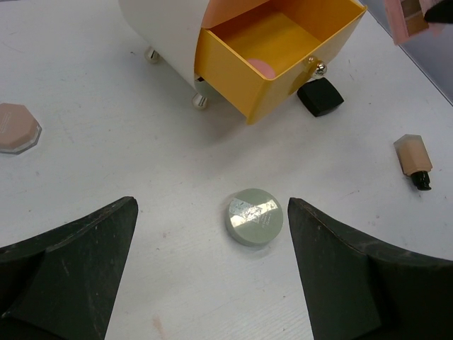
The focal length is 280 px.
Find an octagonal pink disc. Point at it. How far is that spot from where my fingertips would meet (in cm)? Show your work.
Where the fingertips would meet: pixel (211, 204), depth ~ 14.9 cm
Octagonal pink disc: pixel (14, 128), depth ~ 36.5 cm
Ahead = object depth - fingertip depth = 36.5 - 14.9 = 21.6 cm
Right of the fingertips ~ -26.9 cm
Down from the fingertips ~ -7.5 cm
Straight-line distance = sqrt(ahead**2 + right**2 + down**2) = sqrt(21.6**2 + (-26.9)**2 + (-7.5)**2) = 35.3 cm
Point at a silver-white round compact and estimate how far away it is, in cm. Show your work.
Pixel: (255, 216)
Opposite edges: (243, 245), (266, 191)
Apparent size = sqrt((266 - 243)**2 + (245 - 191)**2) = 59 px
Physical size ~ 7.9 cm
Distance = focal length * physical size / apparent size = 280 * 7.9 / 59 = 37.5 cm
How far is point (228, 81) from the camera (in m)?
0.322
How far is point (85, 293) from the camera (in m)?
0.096
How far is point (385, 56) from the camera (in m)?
0.616
